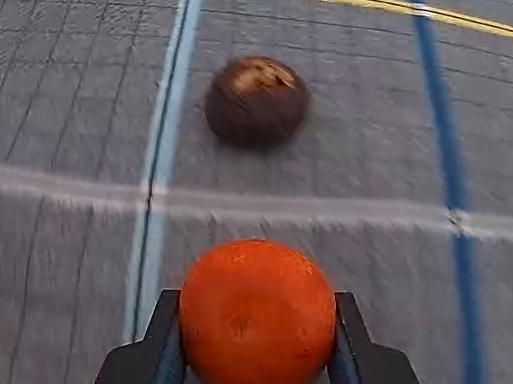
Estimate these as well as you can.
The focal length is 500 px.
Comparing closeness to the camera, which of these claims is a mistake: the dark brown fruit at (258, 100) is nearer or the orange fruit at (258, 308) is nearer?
The dark brown fruit is nearer.
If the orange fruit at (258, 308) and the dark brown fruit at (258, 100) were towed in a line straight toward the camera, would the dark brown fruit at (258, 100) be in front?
No.
